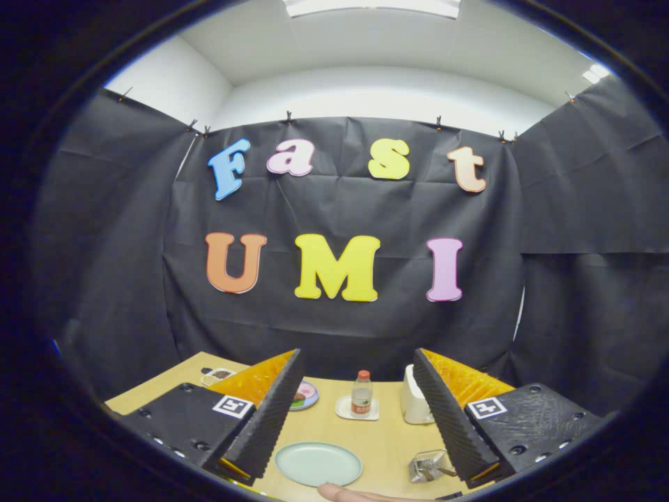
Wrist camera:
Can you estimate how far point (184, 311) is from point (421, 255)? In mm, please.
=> 1210 mm
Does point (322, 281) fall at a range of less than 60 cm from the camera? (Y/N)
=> N
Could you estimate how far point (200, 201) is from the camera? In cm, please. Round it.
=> 101 cm
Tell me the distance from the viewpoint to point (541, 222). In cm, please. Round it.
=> 64 cm
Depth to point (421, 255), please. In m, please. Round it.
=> 0.89 m
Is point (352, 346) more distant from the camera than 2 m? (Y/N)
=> N
